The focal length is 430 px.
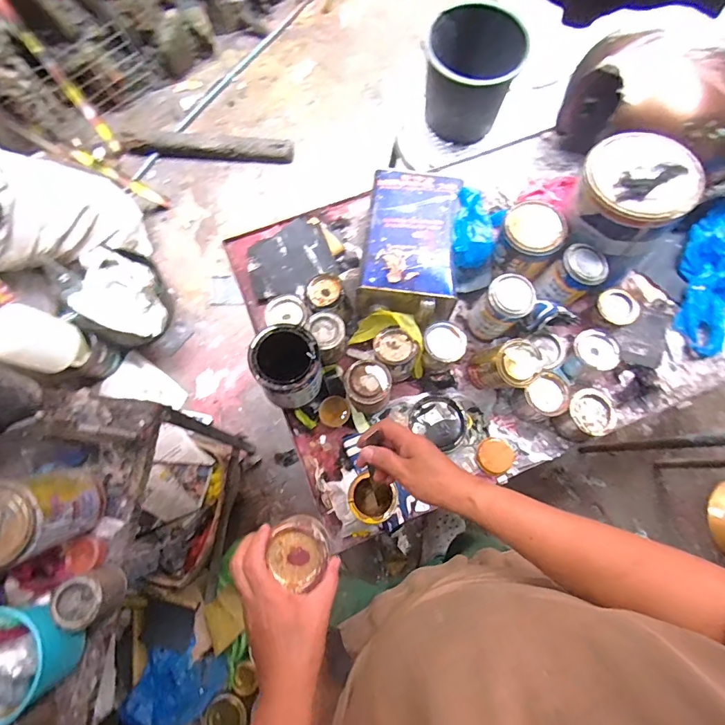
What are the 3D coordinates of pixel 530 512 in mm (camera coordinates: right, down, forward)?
(173, 155, 444)

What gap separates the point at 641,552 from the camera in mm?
393

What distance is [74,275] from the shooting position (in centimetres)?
127.4

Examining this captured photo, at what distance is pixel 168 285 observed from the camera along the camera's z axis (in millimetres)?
1520

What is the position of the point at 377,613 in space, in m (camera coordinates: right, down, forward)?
(0.019, 0.322, 0.554)

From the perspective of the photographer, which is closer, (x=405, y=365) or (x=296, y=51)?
(x=405, y=365)

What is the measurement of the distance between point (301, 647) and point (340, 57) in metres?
2.129

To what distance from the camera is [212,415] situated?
139.7cm

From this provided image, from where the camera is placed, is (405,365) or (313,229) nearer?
(405,365)

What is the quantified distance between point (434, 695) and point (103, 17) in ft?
6.876

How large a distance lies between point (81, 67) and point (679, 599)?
215.4 cm

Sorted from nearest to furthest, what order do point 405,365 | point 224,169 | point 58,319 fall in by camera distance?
point 405,365
point 58,319
point 224,169

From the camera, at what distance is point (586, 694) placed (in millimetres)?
268

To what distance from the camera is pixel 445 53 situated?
3.444 ft

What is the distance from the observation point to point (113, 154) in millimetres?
1618

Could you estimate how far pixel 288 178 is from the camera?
1631 mm

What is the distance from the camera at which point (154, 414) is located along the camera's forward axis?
74.2 cm

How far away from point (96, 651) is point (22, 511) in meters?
0.250

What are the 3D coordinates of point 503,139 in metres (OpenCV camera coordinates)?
(0.360, -0.571, 1.105)

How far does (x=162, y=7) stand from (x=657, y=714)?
2168 millimetres

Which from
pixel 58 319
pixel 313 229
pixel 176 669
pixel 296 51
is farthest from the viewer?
pixel 296 51

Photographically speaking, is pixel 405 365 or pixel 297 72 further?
pixel 297 72

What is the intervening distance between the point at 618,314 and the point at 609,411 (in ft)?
0.562
